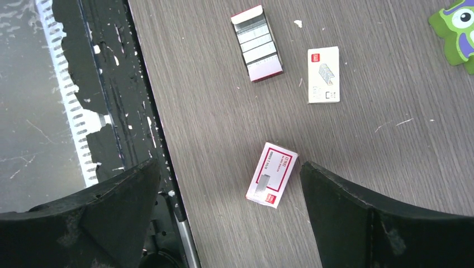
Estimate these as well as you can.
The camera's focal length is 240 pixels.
1. I'm curious how wide the red-and-white box at (277,161) is.
3.5 cm
2. How big is the red-and-white box at (277,161) along its longest side?
6.7 cm
